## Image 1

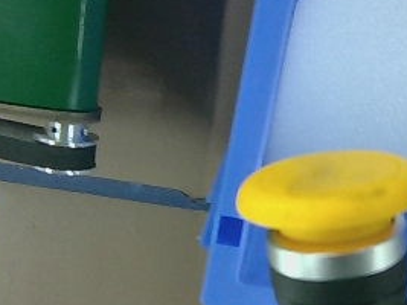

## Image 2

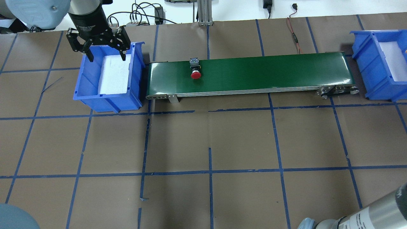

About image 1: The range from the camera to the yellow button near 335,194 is 14 cm.
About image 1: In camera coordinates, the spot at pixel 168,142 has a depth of 38 cm.
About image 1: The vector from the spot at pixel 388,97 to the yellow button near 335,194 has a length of 20 cm.
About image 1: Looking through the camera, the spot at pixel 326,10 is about 32 cm away.
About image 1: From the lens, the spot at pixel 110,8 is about 37 cm away.
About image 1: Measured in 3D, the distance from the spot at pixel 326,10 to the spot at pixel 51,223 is 19 cm.
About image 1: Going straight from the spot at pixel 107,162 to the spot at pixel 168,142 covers 3 cm.
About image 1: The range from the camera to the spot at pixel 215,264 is 24 cm.
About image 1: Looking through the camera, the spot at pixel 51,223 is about 40 cm away.
